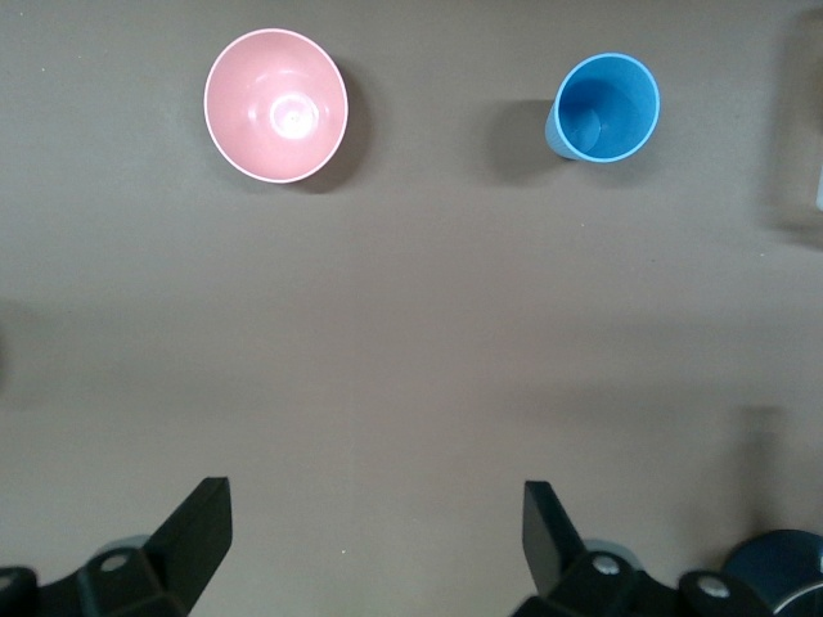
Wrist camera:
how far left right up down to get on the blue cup Jog 19.8cm to the right and 21.1cm up.
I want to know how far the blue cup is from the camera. I'd estimate 47.7cm.
